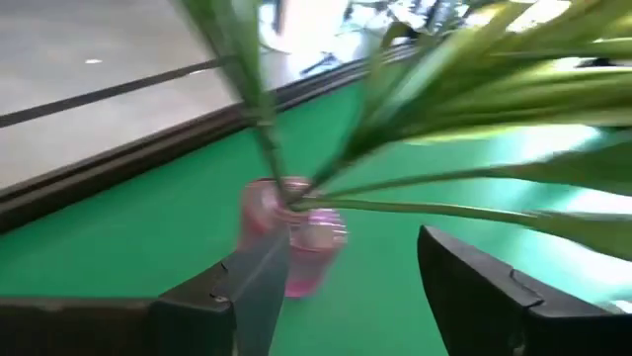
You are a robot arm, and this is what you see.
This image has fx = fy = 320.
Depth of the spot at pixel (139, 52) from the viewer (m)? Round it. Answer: 1.87m
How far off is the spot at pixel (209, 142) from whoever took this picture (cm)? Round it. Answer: 31cm
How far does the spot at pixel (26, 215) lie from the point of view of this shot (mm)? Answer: 221mm
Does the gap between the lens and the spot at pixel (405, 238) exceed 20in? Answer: no
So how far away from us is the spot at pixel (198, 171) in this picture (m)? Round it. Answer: 0.29m
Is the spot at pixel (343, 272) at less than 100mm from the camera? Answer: no
